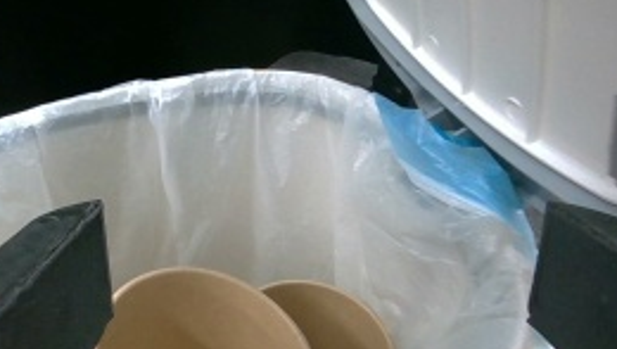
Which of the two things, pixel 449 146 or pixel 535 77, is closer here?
pixel 535 77

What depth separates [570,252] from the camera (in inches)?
3.40

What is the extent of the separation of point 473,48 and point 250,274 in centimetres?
17.5

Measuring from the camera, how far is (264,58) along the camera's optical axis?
1.74 meters

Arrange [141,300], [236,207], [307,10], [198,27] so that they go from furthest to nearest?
[307,10] > [198,27] > [236,207] > [141,300]

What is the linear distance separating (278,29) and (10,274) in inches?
67.66

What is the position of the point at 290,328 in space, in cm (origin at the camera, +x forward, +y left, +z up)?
(18.0, 0.7, -5.5)

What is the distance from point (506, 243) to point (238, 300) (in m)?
0.09

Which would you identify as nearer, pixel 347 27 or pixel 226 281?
pixel 226 281

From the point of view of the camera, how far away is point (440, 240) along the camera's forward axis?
17.8cm

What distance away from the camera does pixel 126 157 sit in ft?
0.79

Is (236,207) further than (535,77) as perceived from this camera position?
Yes

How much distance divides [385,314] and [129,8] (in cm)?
138.7

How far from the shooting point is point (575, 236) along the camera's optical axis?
0.281ft

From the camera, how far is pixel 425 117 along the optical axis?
0.19 metres

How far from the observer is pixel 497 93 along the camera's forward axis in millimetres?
165

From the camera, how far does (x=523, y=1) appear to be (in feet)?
0.43

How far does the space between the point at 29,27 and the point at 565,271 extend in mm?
1472

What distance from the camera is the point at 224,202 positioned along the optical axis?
0.26 m

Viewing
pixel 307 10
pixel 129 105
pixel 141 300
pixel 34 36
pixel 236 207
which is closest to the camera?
pixel 141 300

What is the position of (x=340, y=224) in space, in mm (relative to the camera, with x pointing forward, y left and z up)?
(234, -14, -23)

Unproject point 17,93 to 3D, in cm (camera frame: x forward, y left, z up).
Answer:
(135.7, 79.1, 21.9)

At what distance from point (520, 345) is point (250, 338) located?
97 mm
